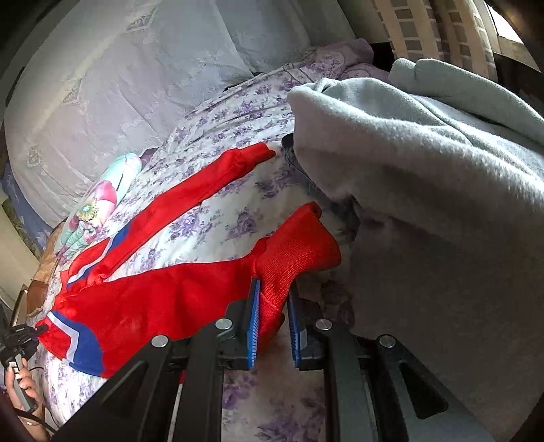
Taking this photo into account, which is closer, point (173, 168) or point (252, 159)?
point (252, 159)

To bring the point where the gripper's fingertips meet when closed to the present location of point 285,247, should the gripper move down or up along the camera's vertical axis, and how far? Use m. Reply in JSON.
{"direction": "up", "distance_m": 0.027}

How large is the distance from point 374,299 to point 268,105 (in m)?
0.60

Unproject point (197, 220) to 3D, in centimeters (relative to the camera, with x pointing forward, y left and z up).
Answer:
(29.4, 11.2, 1.7)

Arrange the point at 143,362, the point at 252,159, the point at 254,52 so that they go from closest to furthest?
the point at 143,362
the point at 252,159
the point at 254,52

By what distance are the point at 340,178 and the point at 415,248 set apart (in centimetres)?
6.5

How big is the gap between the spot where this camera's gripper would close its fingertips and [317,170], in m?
0.09

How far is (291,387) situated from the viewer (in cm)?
10.4

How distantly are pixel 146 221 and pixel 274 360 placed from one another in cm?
33.6

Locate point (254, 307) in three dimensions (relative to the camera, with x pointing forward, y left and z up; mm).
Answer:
(86, 8, -33)

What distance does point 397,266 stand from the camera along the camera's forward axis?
0.09 meters

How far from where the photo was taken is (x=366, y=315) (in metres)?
0.10

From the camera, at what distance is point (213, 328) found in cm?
7.1

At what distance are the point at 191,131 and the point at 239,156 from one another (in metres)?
0.41

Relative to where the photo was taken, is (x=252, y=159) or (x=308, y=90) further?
(x=252, y=159)

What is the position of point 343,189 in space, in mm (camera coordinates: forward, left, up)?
(128, -45, 27)

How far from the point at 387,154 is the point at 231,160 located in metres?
0.30

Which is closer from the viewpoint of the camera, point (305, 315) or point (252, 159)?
point (305, 315)

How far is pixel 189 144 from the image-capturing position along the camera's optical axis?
0.61 m

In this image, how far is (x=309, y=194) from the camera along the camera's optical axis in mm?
225

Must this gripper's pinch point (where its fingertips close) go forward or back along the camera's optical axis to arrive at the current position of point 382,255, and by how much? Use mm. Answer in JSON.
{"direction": "back", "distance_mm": 26}

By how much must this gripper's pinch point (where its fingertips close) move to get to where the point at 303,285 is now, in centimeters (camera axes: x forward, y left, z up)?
(2.6, -2.2, -0.4)

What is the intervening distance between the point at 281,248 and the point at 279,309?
3.6 centimetres

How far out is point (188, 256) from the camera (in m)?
0.24

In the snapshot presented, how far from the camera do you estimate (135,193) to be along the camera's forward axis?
596 mm

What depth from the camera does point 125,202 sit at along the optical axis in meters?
0.59

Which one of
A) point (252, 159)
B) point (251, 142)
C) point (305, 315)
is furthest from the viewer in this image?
point (251, 142)
